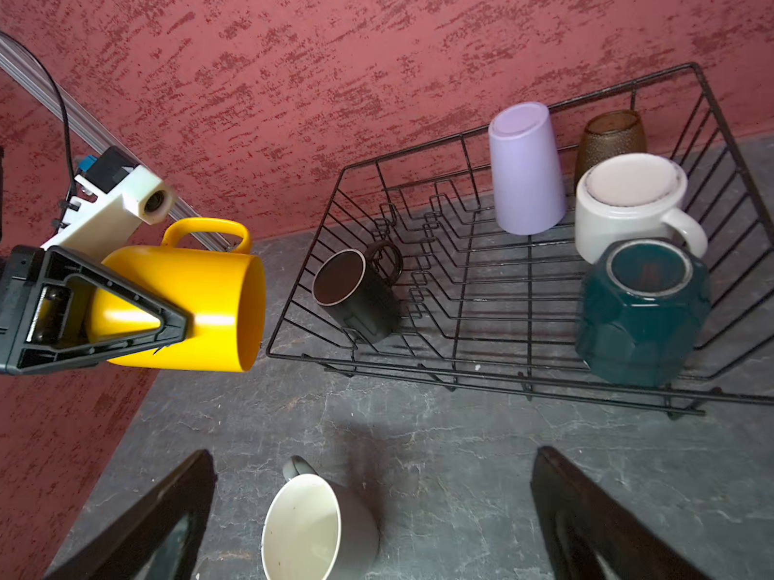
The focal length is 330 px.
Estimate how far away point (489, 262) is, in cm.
45.8
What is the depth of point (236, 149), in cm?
62.8
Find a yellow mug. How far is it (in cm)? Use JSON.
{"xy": [206, 296], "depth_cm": 20.6}
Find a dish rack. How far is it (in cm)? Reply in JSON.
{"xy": [472, 296], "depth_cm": 44.3}
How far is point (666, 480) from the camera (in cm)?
26.5
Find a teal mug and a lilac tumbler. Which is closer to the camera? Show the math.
Teal mug: pixel (638, 321), depth ≈ 22.6 cm
Lilac tumbler: pixel (526, 170), depth ≈ 36.4 cm
Compare the depths: 22.6 < 36.4
Answer: teal mug
